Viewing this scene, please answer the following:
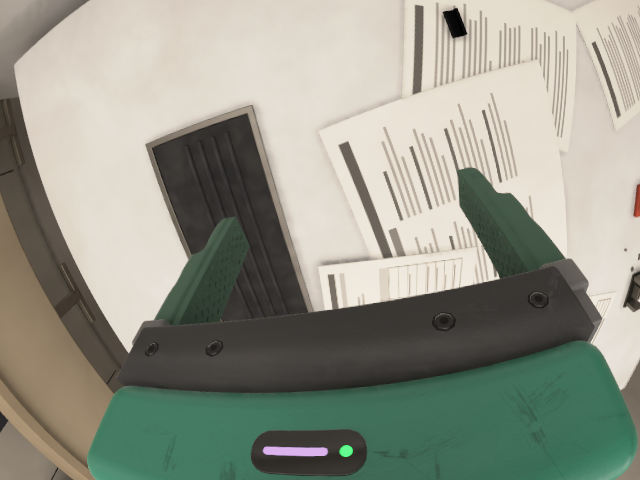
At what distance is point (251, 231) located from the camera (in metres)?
0.647

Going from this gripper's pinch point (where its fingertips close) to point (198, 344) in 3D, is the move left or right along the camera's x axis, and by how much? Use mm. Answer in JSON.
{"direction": "left", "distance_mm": 42}

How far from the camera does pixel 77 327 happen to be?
5.401 feet

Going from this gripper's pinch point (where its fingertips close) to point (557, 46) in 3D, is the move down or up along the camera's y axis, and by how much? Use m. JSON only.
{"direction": "up", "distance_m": 0.403}

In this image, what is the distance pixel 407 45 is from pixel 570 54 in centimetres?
39.8

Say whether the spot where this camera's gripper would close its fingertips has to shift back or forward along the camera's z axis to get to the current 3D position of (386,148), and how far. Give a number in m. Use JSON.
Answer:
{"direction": "forward", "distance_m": 0.418}

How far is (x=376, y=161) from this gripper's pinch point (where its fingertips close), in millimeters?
460

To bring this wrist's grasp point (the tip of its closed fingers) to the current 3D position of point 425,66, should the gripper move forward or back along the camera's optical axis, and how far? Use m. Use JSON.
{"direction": "forward", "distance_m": 0.351}

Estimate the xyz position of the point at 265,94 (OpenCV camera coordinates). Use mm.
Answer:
(-102, -271, 538)

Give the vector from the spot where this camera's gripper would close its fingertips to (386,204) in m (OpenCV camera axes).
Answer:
(0.120, -0.056, 0.464)

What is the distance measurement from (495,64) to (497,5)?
0.132 m

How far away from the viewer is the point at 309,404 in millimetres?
49

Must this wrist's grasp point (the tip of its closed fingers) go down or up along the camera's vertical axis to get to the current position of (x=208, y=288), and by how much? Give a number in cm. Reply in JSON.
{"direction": "down", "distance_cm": 3.4}

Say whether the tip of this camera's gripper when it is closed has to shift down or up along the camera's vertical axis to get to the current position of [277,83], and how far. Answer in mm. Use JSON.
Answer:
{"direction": "up", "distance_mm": 275}

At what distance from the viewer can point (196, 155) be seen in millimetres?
582

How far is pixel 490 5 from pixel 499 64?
12.7 cm

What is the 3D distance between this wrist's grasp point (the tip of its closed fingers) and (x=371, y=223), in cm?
49.1

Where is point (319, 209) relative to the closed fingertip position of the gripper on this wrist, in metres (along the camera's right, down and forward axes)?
(-0.014, -0.046, 0.478)

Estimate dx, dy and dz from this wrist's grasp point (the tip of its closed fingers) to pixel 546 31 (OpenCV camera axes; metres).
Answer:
(0.468, -0.428, 0.288)

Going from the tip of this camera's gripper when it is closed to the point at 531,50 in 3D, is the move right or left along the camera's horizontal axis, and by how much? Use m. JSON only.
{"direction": "right", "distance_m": 0.425}
